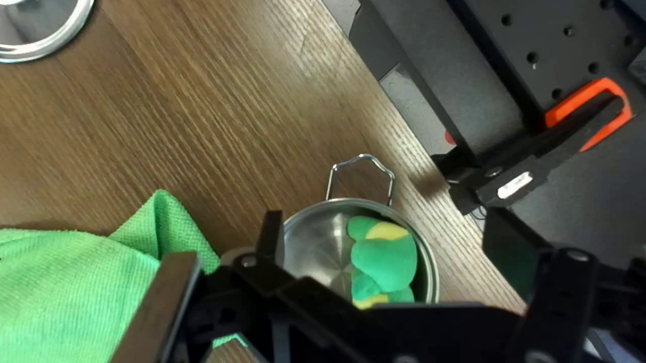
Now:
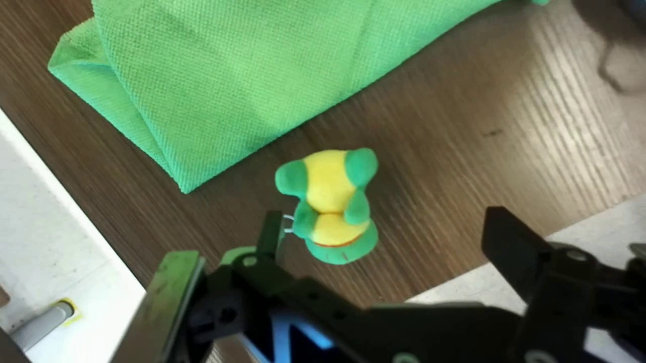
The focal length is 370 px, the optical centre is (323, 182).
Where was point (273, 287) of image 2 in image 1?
on the gripper
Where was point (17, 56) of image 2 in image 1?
out of view
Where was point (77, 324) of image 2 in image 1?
out of view
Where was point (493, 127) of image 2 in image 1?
out of view
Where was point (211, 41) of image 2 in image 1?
out of view
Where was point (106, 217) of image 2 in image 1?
out of view
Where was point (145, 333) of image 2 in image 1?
on the gripper
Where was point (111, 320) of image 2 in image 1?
out of view
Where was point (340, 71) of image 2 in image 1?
out of view
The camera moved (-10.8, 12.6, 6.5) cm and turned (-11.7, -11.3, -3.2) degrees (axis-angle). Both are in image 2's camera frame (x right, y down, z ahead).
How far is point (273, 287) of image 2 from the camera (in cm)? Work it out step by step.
In image 1: it moves with the camera, so can't triangulate
Estimated depth ≈ 10.3 cm
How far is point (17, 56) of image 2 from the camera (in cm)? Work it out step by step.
In image 1: out of view, so can't triangulate
Estimated depth ≈ 23.9 cm
